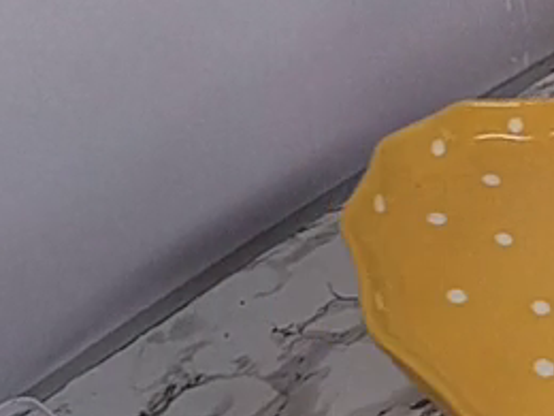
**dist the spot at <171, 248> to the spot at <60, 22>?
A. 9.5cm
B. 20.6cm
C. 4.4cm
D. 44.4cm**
B

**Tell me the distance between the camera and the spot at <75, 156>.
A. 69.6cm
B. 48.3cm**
B

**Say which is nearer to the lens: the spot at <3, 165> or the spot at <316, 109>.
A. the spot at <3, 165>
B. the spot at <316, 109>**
A

